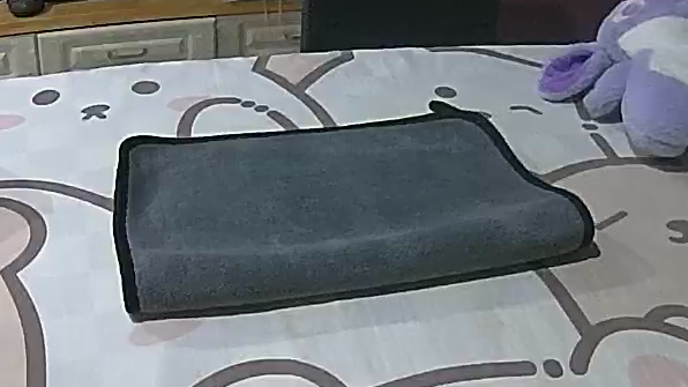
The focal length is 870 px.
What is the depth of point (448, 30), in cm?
150.7
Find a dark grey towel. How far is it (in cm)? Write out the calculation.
Pixel: (318, 214)
Endpoints: (114, 230), (560, 189)
Apparent size = sqrt((560 - 114)**2 + (230 - 189)**2) = 448 px
Physical size ~ 29.9 cm
Distance from the camera = focal length * physical size / apparent size = 870 * 29.9 / 448 = 58.1 cm
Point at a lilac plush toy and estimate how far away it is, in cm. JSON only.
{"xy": [682, 77], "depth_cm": 67.5}
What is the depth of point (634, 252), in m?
0.58
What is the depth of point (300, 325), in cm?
50.0
